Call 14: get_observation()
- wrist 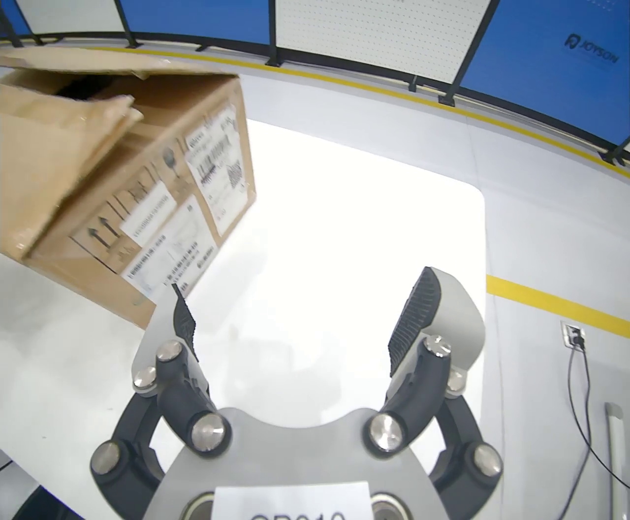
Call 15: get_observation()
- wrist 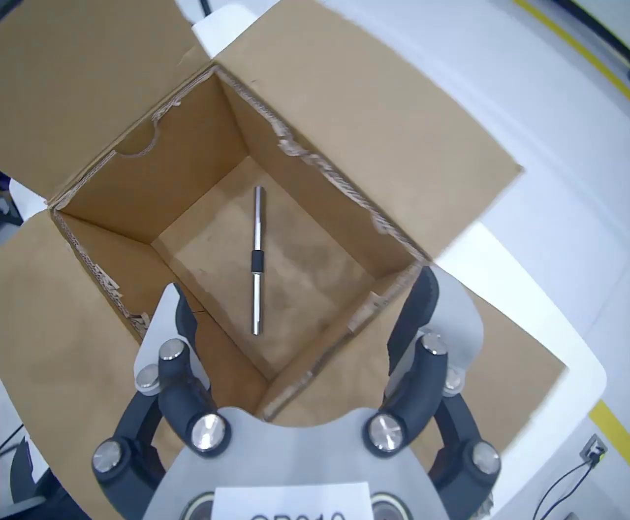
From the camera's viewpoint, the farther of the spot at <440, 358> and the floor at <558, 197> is the floor at <558, 197>.
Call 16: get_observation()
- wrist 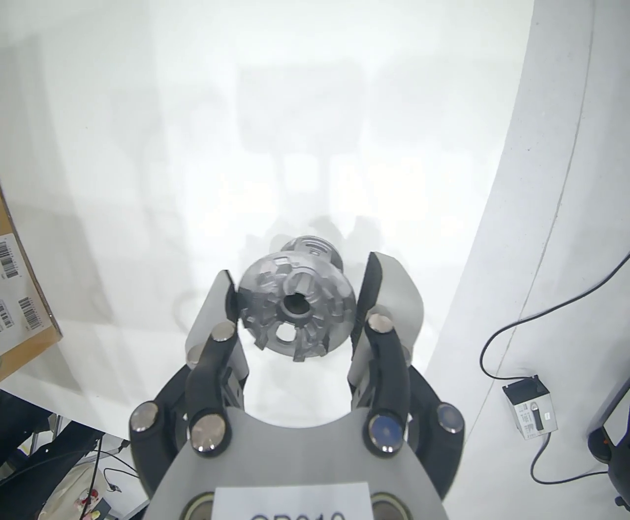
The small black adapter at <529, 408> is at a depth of 77.2 centimeters.
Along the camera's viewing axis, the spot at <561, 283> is 64.4 centimeters out.
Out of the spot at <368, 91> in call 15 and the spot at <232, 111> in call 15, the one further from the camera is the spot at <232, 111> in call 15.
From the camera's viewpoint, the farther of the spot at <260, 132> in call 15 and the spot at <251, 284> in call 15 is the spot at <251, 284> in call 15.
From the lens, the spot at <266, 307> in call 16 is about 10.5 centimeters away.
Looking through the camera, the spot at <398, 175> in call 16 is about 13.2 centimeters away.
